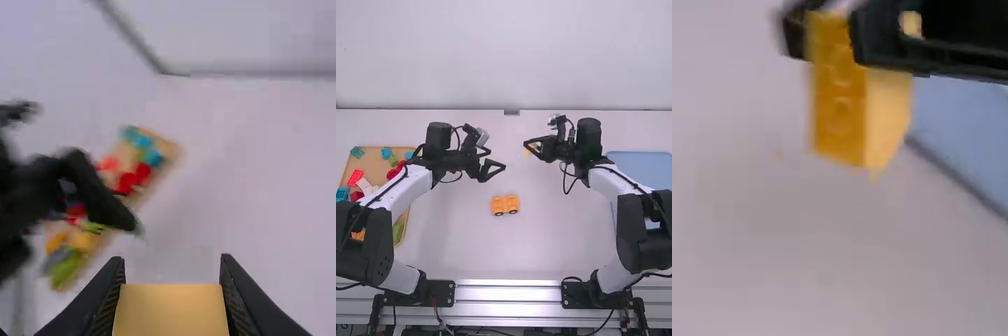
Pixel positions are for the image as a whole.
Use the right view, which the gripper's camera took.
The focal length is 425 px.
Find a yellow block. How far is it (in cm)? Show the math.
Location: (849, 104)
Opposite edges: (811, 95), (912, 87)
Span in the image = sqrt((912 - 811)**2 + (95 - 87)**2) = 101 px
True span ~ 3.7 cm
Depth = focal length * true span / span in the image = 425 * 3.7 / 101 = 15.6 cm
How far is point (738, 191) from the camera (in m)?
0.35
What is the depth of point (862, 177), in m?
0.42
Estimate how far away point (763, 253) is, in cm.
32.6
